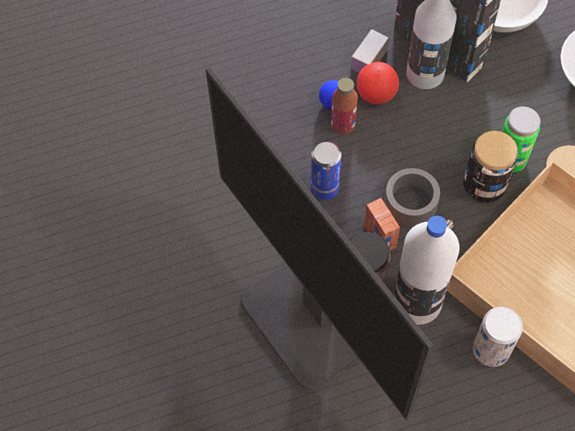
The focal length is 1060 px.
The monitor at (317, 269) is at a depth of 164 centimetres.
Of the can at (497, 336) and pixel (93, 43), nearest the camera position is the can at (497, 336).
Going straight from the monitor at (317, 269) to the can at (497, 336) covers 34 centimetres.
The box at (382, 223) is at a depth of 188 centimetres.
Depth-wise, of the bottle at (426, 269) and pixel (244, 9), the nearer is the bottle at (426, 269).
